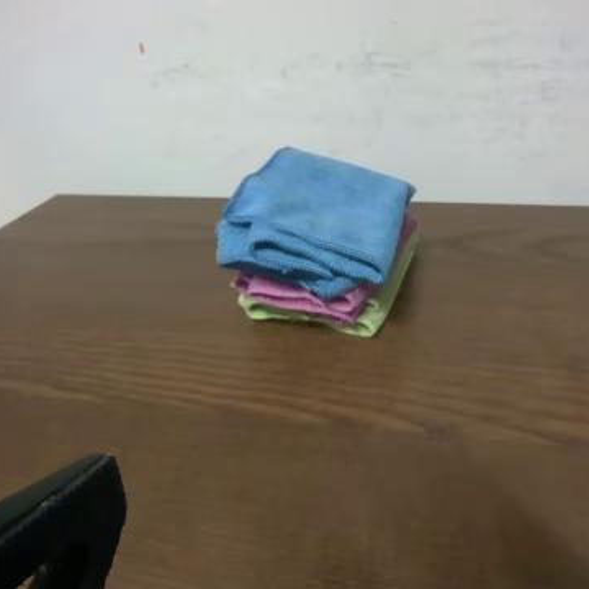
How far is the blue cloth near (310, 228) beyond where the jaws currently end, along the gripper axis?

Approx. 28.6 centimetres.

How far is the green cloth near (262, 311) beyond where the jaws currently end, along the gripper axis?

Approx. 30.6 centimetres.

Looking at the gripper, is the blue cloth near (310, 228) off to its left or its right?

Left.

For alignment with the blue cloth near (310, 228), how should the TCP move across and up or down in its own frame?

Left by 3.7 centimetres / down by 5.0 centimetres.

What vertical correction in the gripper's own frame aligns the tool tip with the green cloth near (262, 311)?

Down by 12.7 centimetres.

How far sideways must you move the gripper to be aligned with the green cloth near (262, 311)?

Left by 8.0 centimetres.

